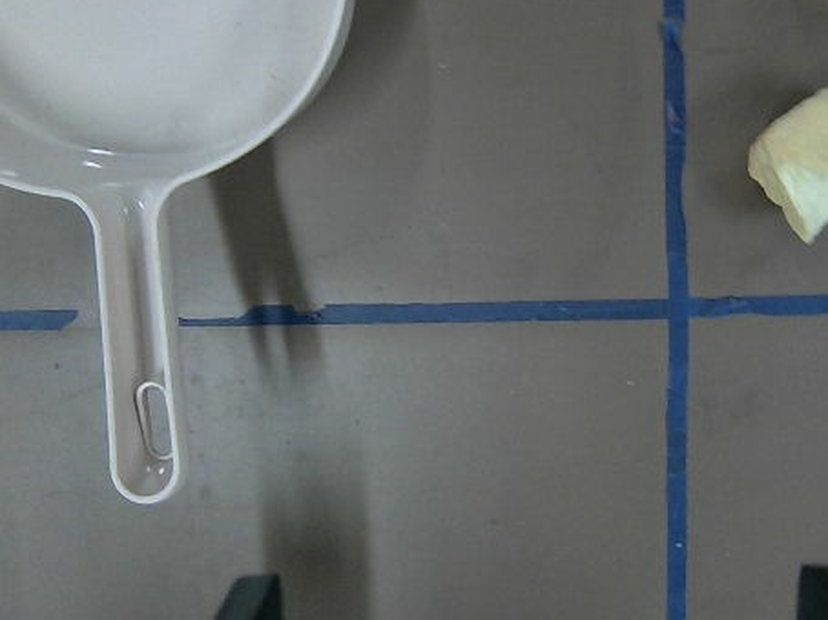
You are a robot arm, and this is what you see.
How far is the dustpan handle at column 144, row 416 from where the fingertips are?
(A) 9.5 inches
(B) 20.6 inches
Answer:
(A)
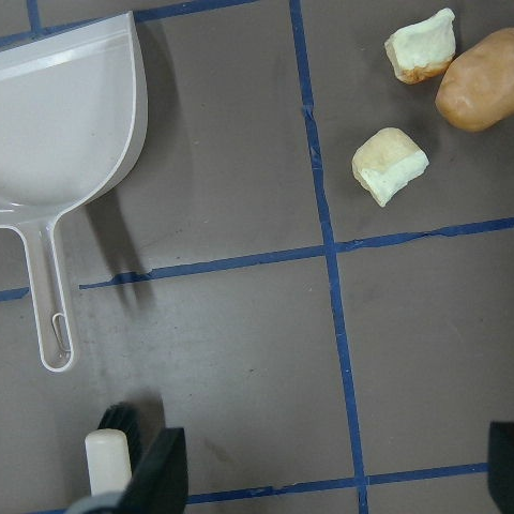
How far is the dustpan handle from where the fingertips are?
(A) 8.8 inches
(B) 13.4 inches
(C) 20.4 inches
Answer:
(B)
